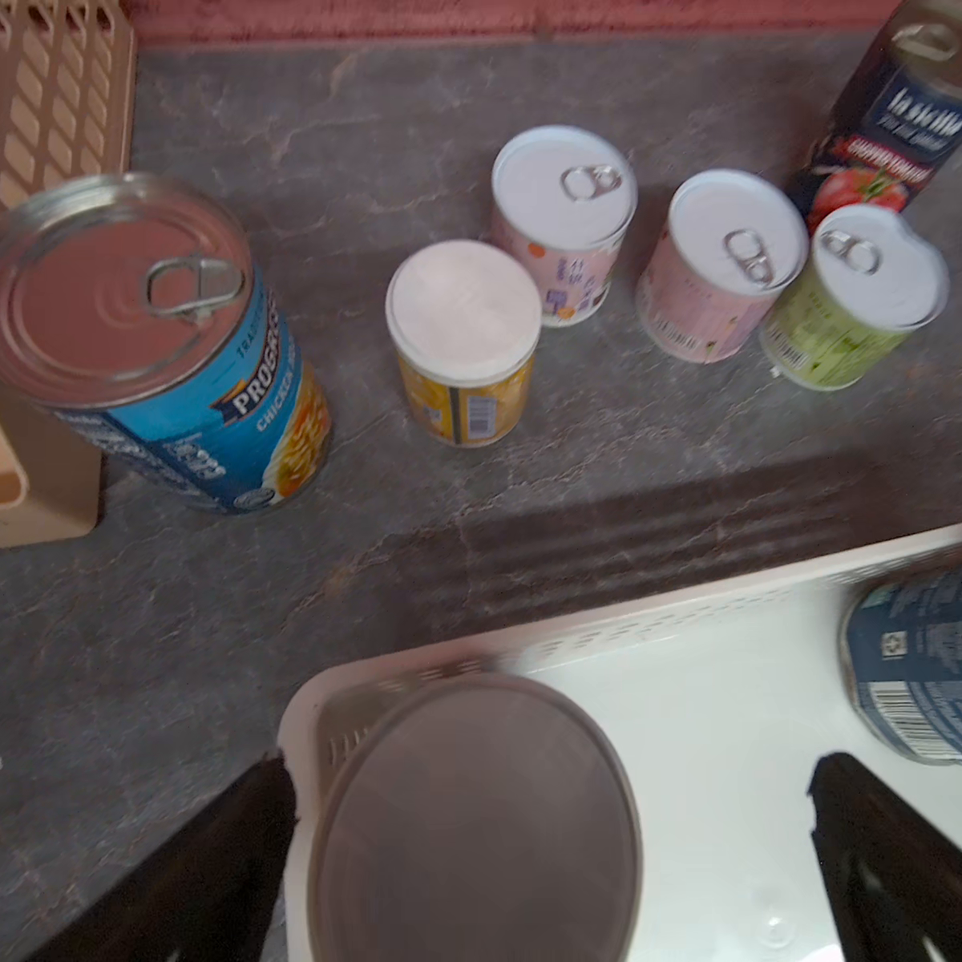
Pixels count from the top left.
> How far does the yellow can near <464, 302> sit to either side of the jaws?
Roughly 37 mm to the left for the yellow can near <464, 302>.
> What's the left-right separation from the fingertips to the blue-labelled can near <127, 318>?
About 137 mm to the left, I think.
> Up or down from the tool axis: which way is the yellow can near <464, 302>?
In gripper coordinates, pointing straight at the yellow can near <464, 302> requires the gripper to move up.
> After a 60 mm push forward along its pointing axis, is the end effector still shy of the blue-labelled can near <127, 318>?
yes
